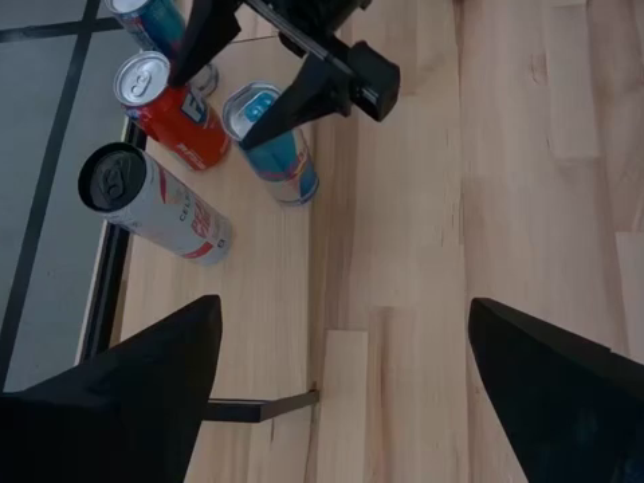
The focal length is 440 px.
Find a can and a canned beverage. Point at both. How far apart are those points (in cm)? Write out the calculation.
Can: at (145, 201), depth ≈ 30.9 cm
Canned beverage: at (172, 113), depth ≈ 38.3 cm
Difference across the image ≈ 8.6 cm
Depth difference = 38.3 - 30.9 = 7.4 cm
Distance = √(difference across the image² + depth difference²) = √(8.6² + 7.4²) = 11.3 cm
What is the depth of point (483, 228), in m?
0.441
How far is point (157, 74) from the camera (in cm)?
37.1
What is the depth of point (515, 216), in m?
0.437
